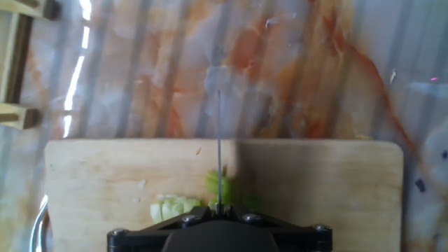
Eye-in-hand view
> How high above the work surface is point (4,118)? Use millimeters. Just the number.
26
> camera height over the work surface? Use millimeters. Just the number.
305
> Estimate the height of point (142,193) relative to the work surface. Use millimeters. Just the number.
18
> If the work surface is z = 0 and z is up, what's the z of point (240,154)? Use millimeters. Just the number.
17
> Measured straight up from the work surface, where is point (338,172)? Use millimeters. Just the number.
17
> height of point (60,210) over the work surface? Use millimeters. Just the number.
16
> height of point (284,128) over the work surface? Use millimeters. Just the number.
0
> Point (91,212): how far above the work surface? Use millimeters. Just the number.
17
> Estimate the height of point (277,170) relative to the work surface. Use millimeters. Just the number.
17
